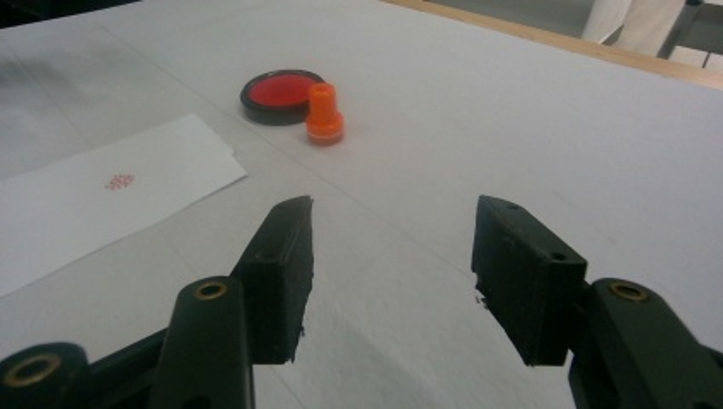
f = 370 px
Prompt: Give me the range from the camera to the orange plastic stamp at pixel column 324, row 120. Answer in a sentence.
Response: The distance between the lens and the orange plastic stamp at pixel column 324, row 120 is 25.3 cm.

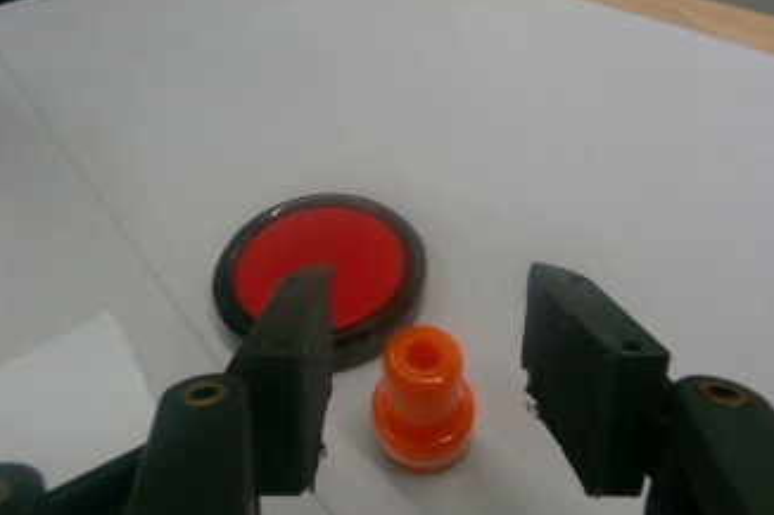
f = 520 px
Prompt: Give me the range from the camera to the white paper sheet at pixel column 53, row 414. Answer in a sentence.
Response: The distance between the lens and the white paper sheet at pixel column 53, row 414 is 15.1 cm.

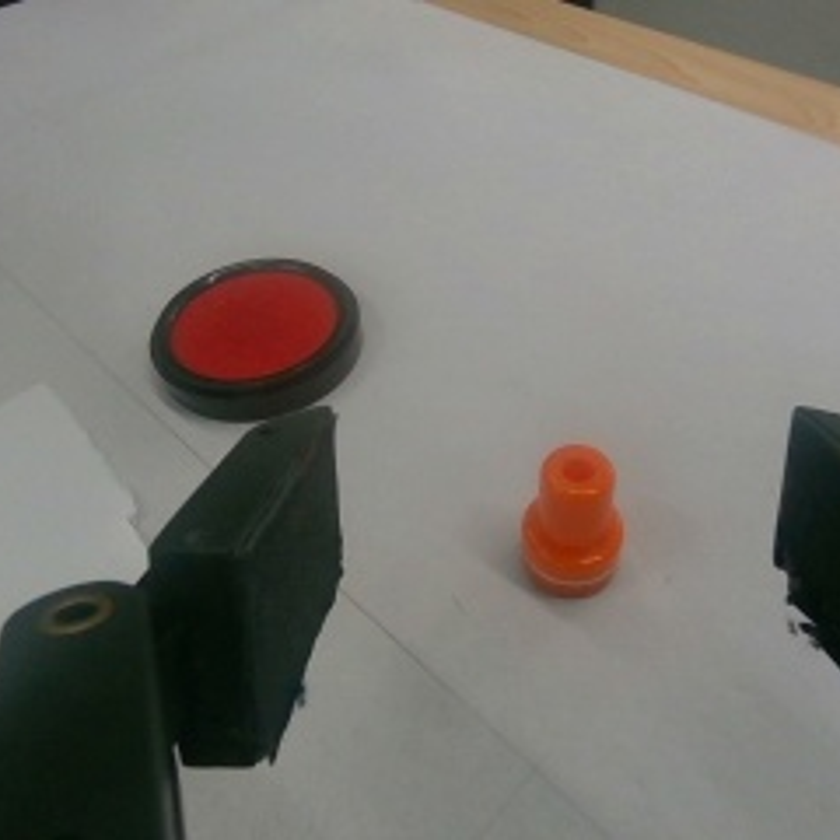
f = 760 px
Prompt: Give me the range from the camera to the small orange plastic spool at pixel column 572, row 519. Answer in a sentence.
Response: The distance between the lens and the small orange plastic spool at pixel column 572, row 519 is 18.3 cm.

